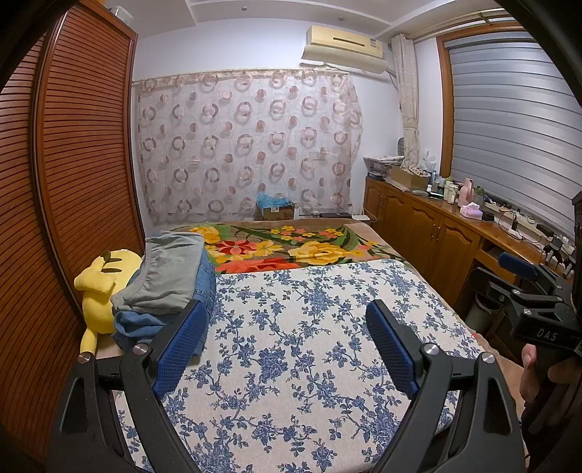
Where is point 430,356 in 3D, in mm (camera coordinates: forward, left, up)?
(61, -51, -40)

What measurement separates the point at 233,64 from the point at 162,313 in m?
1.905

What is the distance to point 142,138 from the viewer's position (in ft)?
4.858

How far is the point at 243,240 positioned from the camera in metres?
1.157

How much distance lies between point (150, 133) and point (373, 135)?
77.15 inches

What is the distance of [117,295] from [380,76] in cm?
235.5

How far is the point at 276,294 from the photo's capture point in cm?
42.4

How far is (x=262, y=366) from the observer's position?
0.280 m

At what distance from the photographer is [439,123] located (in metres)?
1.301

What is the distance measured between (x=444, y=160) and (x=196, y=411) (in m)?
1.990

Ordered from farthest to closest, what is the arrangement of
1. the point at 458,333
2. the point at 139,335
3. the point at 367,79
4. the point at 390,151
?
the point at 390,151 > the point at 367,79 > the point at 458,333 > the point at 139,335

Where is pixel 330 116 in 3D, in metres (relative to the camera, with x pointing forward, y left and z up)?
(1.647, -0.378, 1.077)

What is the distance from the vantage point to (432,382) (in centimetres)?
4.9

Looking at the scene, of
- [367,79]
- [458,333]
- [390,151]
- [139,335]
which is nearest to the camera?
[139,335]

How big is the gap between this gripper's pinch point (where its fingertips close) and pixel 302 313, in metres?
0.265

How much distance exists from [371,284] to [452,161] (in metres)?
1.601

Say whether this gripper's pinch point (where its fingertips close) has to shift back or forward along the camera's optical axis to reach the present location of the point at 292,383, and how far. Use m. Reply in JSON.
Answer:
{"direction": "forward", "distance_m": 0.126}

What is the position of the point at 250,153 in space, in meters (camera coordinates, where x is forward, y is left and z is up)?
(1.704, 0.287, 0.740)

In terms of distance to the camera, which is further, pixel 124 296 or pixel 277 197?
pixel 277 197

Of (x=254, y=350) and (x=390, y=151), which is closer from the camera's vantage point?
(x=254, y=350)

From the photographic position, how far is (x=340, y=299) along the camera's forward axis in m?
0.411

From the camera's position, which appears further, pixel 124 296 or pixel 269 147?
pixel 269 147

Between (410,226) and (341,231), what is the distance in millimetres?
570

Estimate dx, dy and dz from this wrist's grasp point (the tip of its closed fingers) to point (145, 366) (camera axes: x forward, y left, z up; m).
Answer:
(-0.071, 0.049, -0.008)

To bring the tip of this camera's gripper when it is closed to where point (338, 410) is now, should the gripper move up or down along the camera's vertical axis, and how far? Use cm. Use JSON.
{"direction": "down", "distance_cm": 17.0}

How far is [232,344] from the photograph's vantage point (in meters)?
0.313

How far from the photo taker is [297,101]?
5.127ft
